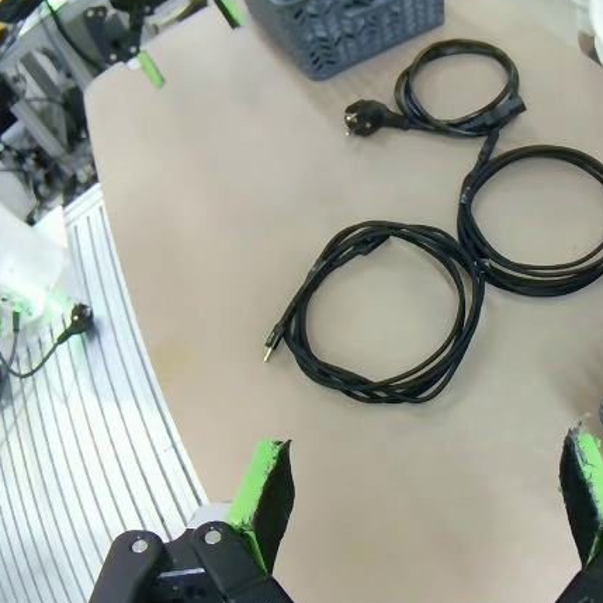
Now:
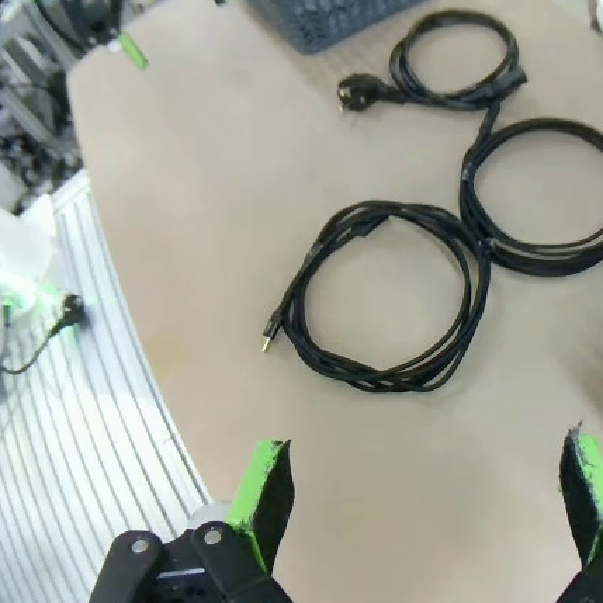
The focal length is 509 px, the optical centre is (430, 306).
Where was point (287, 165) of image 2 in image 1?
[294, 185]
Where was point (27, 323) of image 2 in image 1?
[36, 330]
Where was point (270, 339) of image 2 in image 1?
[272, 349]
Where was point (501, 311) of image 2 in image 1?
[493, 328]
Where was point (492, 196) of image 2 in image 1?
[489, 218]
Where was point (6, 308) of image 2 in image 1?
[15, 314]
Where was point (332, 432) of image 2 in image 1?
[328, 440]
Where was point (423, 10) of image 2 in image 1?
[429, 40]
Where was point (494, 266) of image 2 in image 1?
[488, 285]
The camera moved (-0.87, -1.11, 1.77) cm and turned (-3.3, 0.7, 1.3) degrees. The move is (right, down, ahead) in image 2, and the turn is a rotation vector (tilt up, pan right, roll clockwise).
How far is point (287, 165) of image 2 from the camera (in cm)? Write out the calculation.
Match in image 1: (294, 185)
Lens distortion: too large to triangulate
Depth by eye ≈ 48.3 cm
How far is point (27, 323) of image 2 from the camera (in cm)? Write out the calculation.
Match in image 1: (36, 330)
Lens distortion: too large to triangulate
Depth by eye ≈ 61.0 cm
